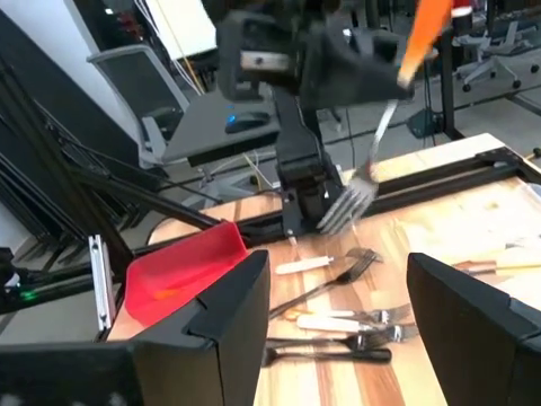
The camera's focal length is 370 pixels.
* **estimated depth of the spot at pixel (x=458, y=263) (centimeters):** 44.8
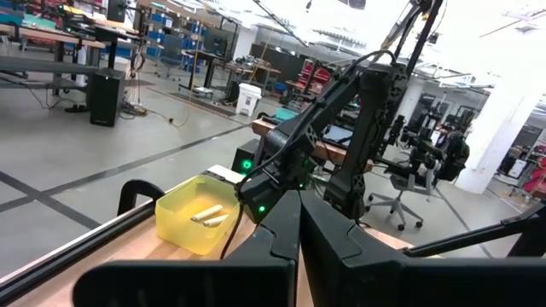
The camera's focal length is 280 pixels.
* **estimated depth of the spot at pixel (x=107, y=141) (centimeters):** 286.9
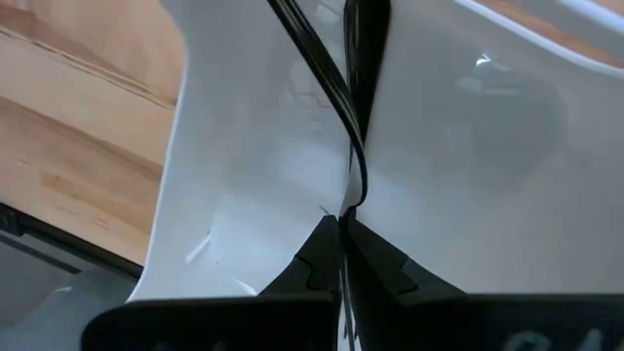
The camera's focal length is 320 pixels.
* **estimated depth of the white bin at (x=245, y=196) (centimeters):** 18.0
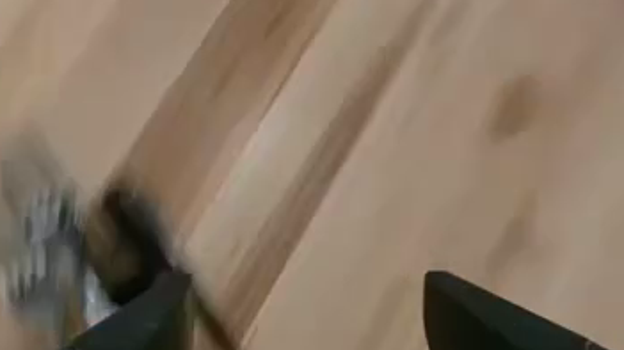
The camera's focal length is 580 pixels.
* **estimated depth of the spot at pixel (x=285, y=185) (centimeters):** 27.4
